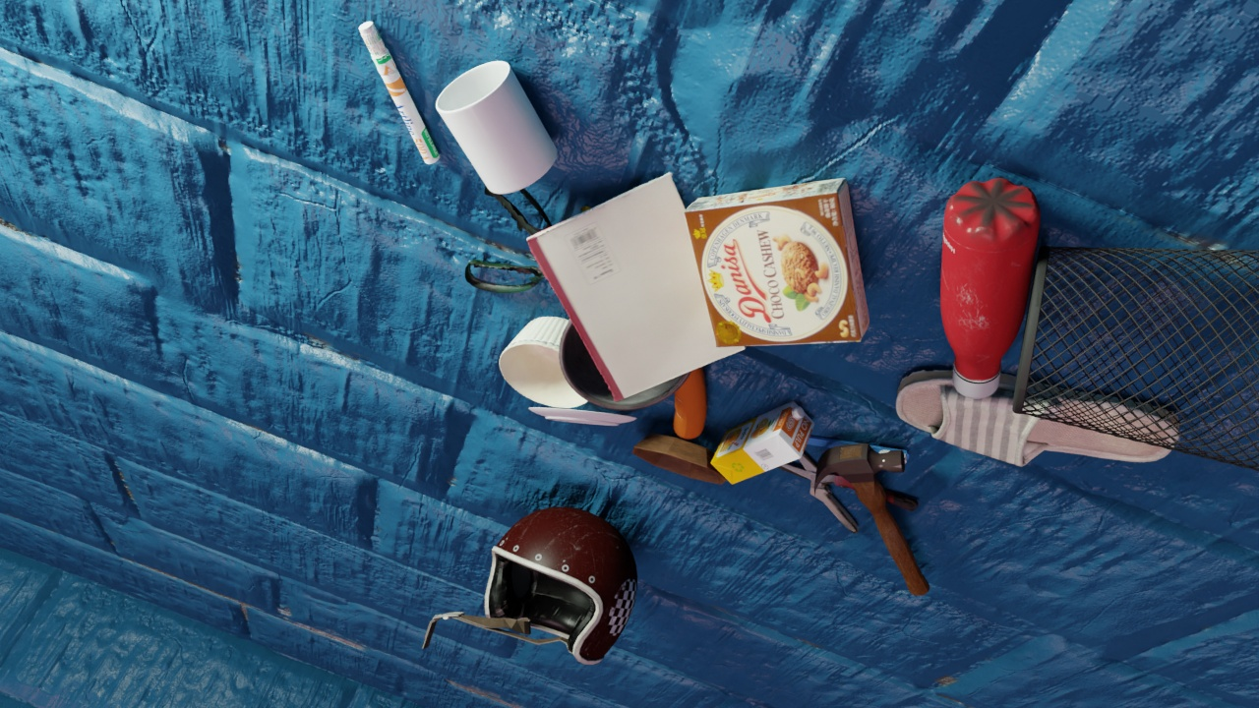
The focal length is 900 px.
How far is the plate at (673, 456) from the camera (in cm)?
114.9
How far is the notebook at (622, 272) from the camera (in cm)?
89.9
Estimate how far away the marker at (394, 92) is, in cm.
84.8
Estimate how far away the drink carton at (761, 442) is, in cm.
107.2
